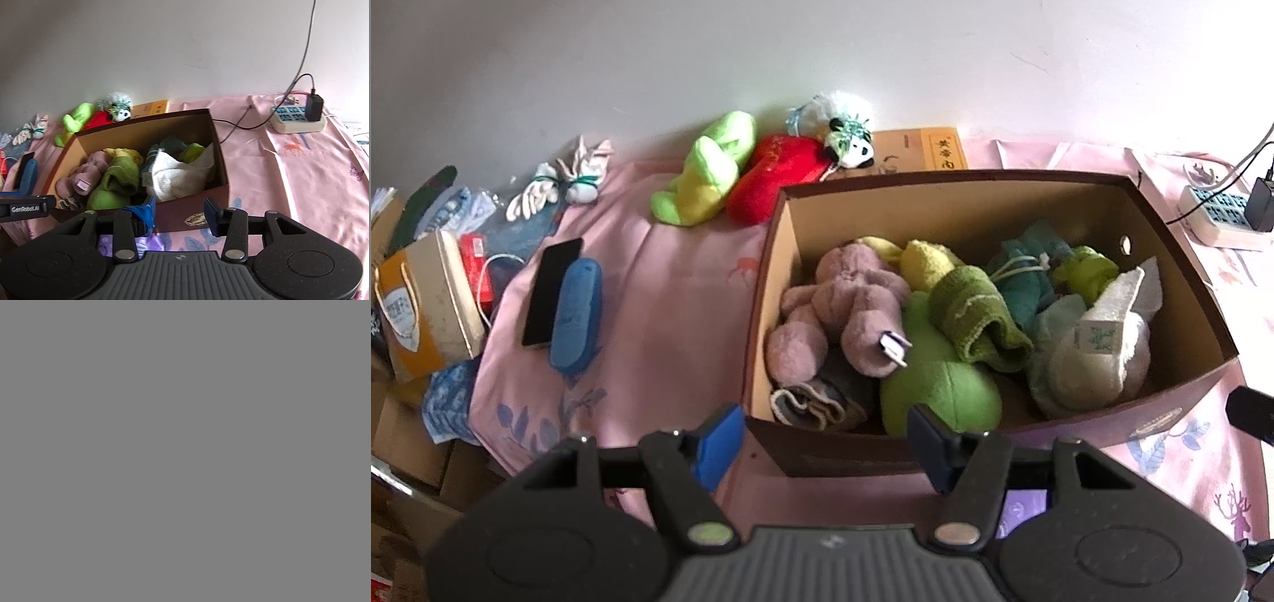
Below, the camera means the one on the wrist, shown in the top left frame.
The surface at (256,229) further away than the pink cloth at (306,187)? nope
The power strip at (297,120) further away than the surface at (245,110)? nope
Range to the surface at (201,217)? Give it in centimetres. 26.0 cm
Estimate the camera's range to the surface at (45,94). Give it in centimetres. 60.2 cm
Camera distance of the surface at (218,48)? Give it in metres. 0.519 m
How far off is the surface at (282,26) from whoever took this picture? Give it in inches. 17.5 in
